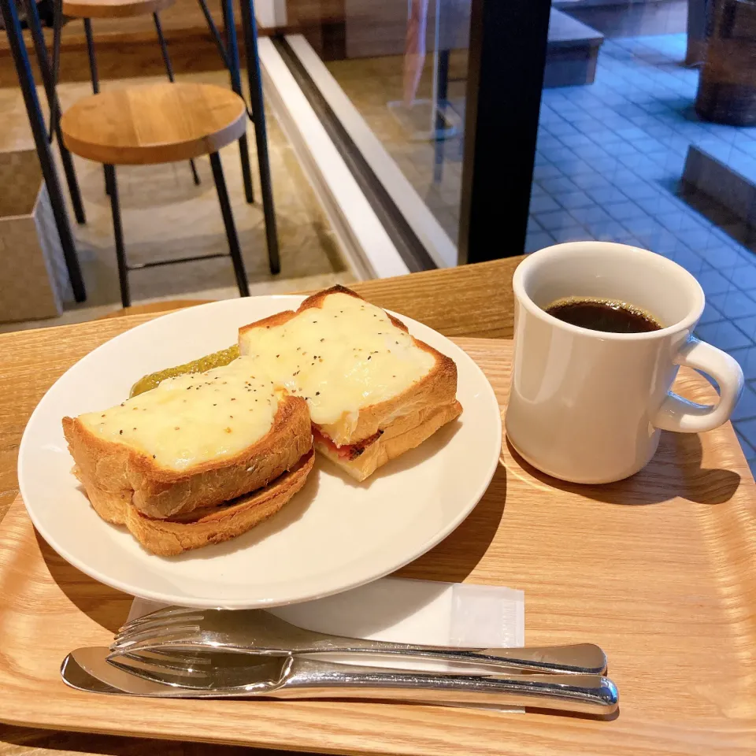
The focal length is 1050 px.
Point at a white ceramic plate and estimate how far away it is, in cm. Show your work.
Location: (305, 524)
Edge pixels: (18, 465), (483, 493)
Size in pixels = sqrt((483 - 18)^2 + (493 - 465)^2) = 466 px
Real size: about 20.7 cm
Depth = focal length * real size / size in pixels = 1050 * 20.7 / 466 = 46.6 cm
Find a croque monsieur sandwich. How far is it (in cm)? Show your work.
Location: (261, 422)
Edge pixels: (88, 491), (438, 353)
Size in pixels = sqrt((438 - 88)^2 + (491 - 353)^2) = 376 px
Real size: about 17.2 cm
Depth = focal length * real size / size in pixels = 1050 * 17.2 / 376 = 48.0 cm
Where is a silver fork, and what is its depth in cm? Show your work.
Location: (315, 642)
Edge pixels: (122, 627), (602, 662)
Size in pixels = sqrt((602 - 122)^2 + (662 - 627)^2) = 481 px
Real size: about 19.3 cm
Depth = focal length * real size / size in pixels = 1050 * 19.3 / 481 = 42.1 cm
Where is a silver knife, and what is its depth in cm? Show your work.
Location: (348, 682)
Edge pixels: (61, 670), (616, 694)
Size in pixels = sqrt((616 - 61)^2 + (694 - 670)^2) = 556 px
Real size: about 21.7 cm
Depth = focal length * real size / size in pixels = 1050 * 21.7 / 556 = 41.0 cm
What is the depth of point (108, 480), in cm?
45.7
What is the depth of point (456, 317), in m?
0.631
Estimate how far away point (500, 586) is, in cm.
45.8
